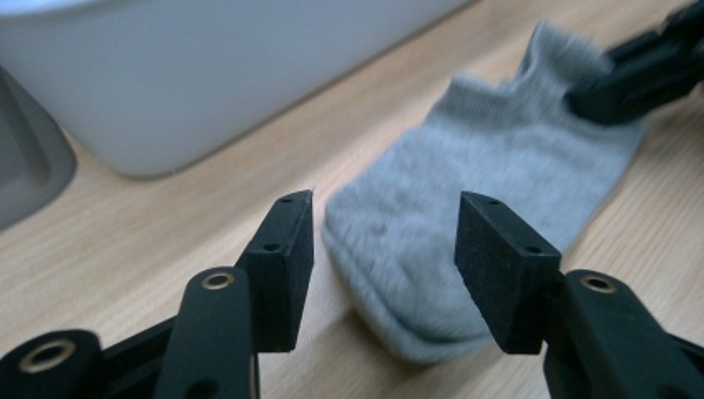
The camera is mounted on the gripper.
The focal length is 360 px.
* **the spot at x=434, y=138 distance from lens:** 15.6 cm
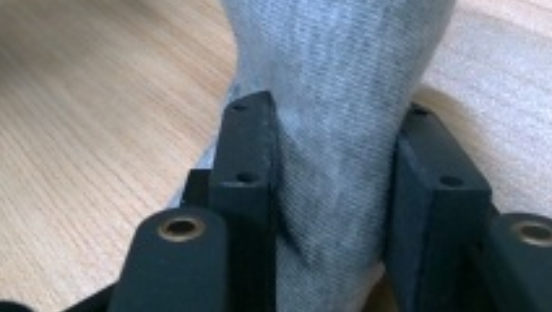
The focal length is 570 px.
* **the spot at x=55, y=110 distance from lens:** 17.3 cm
